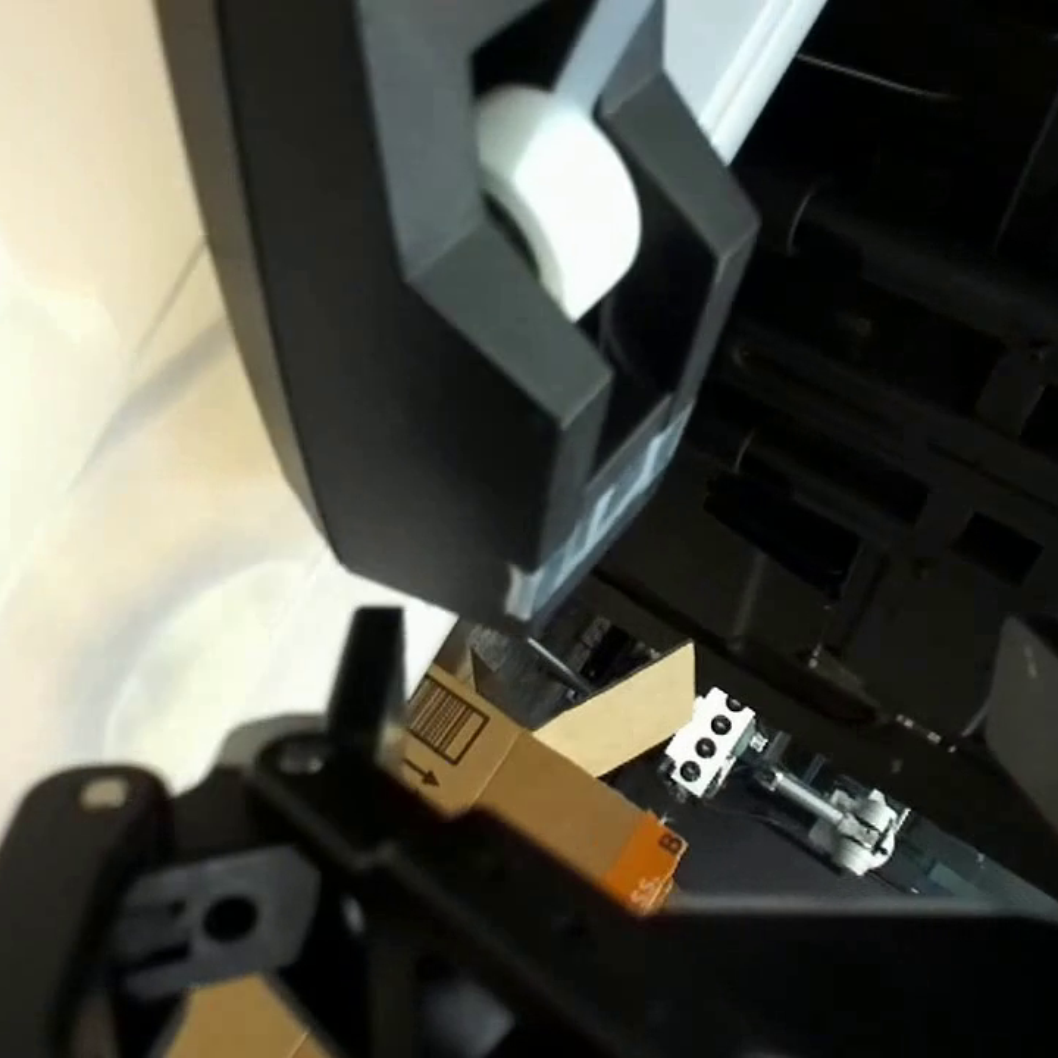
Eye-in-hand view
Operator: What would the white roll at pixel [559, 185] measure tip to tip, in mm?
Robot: 35 millimeters.
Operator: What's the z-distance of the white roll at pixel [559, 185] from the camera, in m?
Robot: 0.15 meters.
